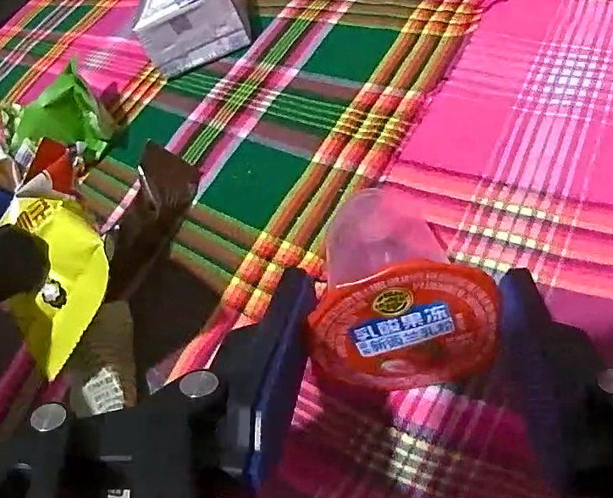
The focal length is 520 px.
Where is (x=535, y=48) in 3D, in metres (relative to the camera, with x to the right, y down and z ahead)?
(0.089, -0.077, 0.178)

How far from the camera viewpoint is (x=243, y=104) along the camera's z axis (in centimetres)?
22.3

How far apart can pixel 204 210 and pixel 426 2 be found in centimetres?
13.8

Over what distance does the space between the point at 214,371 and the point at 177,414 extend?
1.5 cm

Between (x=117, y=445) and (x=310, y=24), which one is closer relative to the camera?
(x=117, y=445)

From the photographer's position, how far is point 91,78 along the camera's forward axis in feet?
0.970

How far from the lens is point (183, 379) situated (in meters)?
0.088

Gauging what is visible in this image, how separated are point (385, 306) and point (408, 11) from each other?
16.4 centimetres

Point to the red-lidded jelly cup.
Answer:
(405, 318)

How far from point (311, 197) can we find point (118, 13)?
0.260 m

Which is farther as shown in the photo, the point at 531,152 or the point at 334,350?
the point at 531,152

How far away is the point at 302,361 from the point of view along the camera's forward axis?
11.1 cm

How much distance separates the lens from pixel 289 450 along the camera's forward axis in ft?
0.449

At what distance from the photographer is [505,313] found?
10.9 cm

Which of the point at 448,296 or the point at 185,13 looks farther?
the point at 185,13

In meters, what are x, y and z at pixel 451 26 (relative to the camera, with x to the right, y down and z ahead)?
(0.061, -0.094, 0.202)

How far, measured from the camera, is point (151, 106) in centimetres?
25.0

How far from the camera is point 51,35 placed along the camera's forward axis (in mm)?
373
